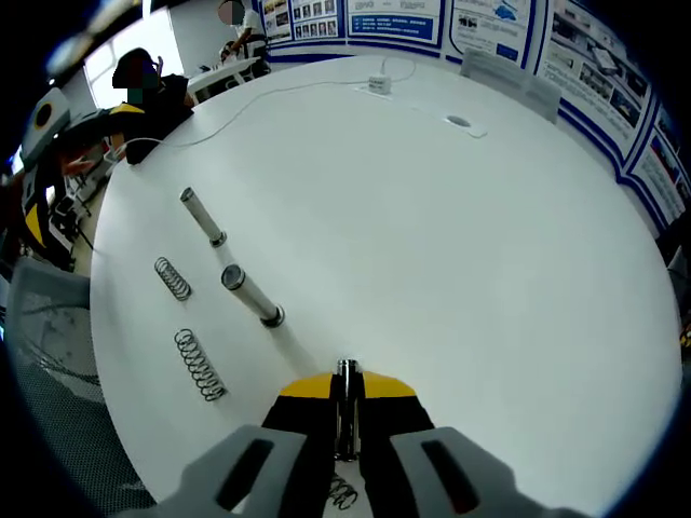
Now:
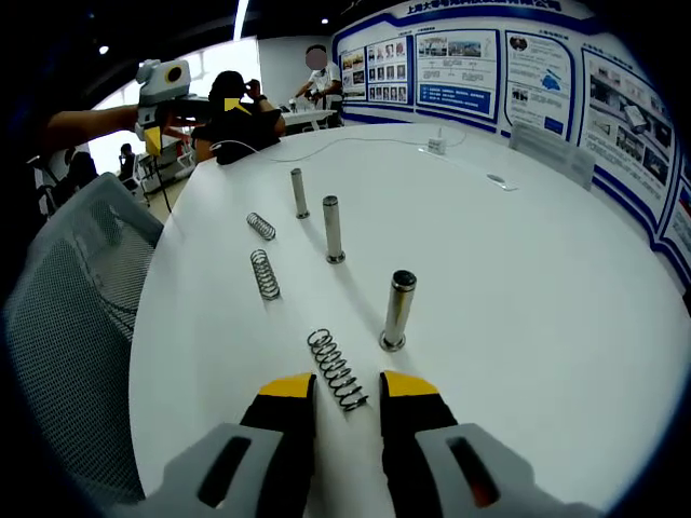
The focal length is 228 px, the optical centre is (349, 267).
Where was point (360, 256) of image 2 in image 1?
[302, 307]
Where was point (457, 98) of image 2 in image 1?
[394, 26]
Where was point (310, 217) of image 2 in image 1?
[227, 242]
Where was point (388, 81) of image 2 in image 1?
[315, 17]
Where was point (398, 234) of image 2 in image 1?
[349, 251]
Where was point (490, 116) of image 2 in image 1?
[433, 41]
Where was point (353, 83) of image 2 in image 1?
[277, 26]
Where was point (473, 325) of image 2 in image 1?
[459, 384]
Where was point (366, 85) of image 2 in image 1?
[291, 25]
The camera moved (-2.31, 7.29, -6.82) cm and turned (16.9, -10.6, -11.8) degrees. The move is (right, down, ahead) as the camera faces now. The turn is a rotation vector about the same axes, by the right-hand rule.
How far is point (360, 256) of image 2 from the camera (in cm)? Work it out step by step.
Match in image 1: (302, 307)
Lens distortion: small
Corrected for the turn = (302, 307) rotated by (-16.9, 10.6, 11.8) degrees = (328, 373)
Disparity in y = 373 - 256 = 117 px
Pixels from centre = 373 - 267 = 106 px
Depth = (focal length · move down - pixels from centre · move ahead) / disparity = (228 · 7.29 - 106 · (-6.82)) / 117 = (1662.12 - (-722.92)) / 117 = 2385.04 / 117 = 20.4 cm
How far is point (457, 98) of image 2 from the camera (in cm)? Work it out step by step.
Match in image 1: (394, 26)
Lens distortion: too large to triangulate
Estimated depth ≈ 175.0 cm
